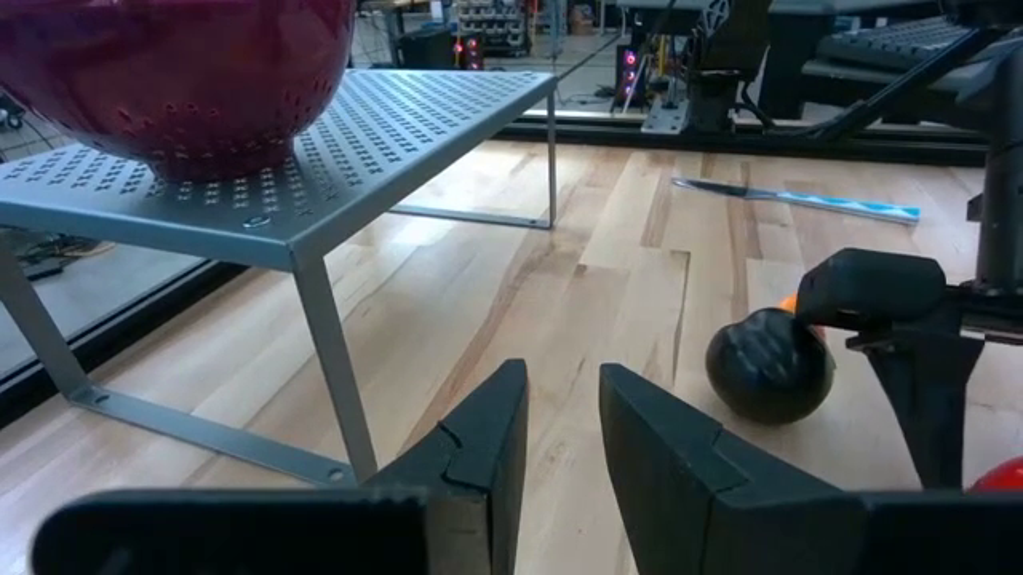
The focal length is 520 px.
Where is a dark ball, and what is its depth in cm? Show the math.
Location: (769, 358)
Opposite edges: (717, 395), (822, 343)
Apparent size = √((822 − 717)² + (395 − 343)²) = 117 px
Physical size ≈ 5.5 cm
Distance = focal length × physical size ÷ apparent size = 520 × 5.5 ÷ 117 = 24.4 cm
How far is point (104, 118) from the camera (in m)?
0.18
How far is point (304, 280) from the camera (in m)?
0.18
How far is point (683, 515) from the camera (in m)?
0.07
